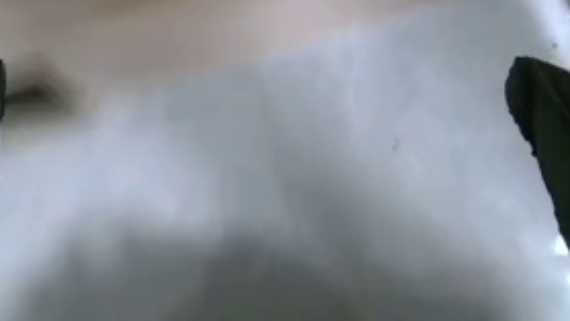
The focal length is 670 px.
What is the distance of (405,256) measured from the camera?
2.186ft

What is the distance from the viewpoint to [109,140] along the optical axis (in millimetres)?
694

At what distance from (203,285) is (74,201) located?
0.165 meters

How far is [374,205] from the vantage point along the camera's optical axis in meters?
0.664

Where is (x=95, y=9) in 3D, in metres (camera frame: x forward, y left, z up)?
(0.254, 0.075, 0.060)

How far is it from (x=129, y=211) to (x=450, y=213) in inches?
12.68

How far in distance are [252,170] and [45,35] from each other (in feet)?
1.401

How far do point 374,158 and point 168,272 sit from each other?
9.66 inches

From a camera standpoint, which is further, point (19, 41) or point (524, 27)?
point (524, 27)

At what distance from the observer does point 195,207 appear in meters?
0.693

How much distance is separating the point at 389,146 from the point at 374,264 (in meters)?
0.116

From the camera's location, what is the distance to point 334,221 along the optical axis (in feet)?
2.208

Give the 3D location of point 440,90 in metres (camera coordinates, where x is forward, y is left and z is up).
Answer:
(0.639, -0.143, 0.066)

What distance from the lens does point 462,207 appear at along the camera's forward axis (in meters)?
0.651

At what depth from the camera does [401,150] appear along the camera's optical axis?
2.142ft

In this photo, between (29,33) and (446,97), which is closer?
(29,33)

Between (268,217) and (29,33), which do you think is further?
(268,217)

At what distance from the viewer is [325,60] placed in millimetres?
650

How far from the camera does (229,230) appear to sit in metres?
0.691

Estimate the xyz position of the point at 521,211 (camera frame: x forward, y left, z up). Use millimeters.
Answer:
(643, -213, -45)

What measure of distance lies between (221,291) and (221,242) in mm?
51
